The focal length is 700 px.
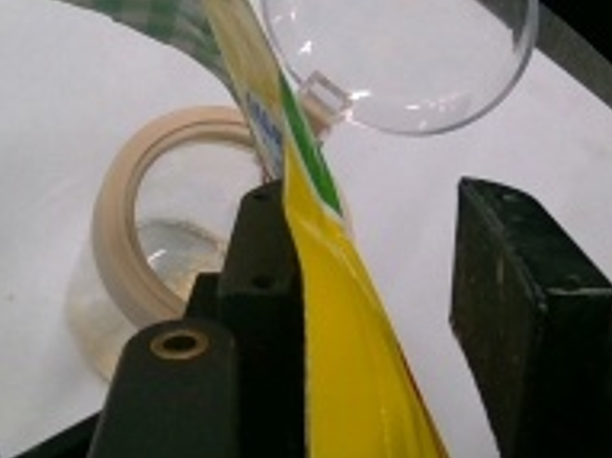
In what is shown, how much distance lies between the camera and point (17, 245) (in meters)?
0.27

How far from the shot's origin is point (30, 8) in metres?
0.32

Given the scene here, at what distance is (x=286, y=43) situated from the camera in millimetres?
215

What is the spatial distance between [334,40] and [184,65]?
0.464 ft

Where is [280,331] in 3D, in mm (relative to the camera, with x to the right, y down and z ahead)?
(-3, 12, 80)

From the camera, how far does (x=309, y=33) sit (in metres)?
0.21

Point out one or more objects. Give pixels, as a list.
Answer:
- bag [354, 373]
- jar [155, 241]

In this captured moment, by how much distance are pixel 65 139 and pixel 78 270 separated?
59mm

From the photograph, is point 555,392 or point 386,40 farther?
point 386,40

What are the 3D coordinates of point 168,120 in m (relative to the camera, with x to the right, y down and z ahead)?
(-0.042, -0.034, 0.215)

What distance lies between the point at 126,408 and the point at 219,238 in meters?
0.24

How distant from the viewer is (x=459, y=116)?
203 mm

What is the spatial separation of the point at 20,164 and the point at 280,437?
0.24 m

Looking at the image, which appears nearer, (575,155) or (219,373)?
(219,373)

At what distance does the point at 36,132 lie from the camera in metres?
0.29

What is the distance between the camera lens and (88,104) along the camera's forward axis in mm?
309

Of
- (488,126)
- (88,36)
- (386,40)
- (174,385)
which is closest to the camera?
(174,385)

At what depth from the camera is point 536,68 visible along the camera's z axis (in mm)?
438
